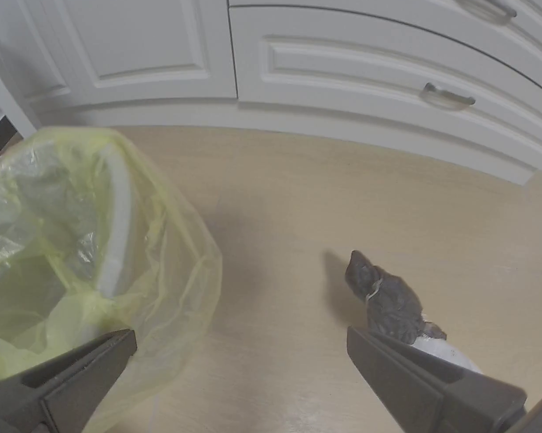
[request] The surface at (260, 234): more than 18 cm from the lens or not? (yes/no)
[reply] yes
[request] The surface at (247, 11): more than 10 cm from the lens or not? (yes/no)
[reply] yes
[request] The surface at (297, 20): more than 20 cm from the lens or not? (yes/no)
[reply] yes
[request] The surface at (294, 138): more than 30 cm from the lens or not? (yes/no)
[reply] yes
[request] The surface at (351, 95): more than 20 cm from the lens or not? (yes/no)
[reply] yes
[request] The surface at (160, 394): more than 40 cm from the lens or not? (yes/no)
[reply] no
